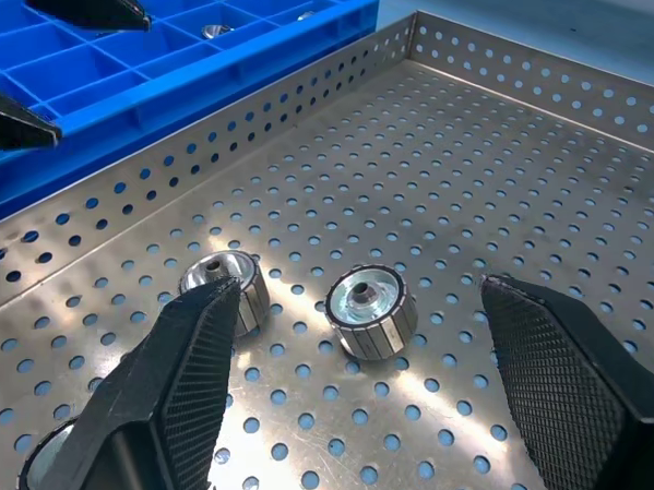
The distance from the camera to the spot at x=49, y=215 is 20.7 cm.
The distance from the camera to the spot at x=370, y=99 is 36.2 cm.
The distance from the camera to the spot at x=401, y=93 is 37.2 cm.
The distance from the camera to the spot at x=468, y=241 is 26.1 cm.
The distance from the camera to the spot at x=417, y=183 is 29.4 cm.
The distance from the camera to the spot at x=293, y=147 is 31.3 cm.
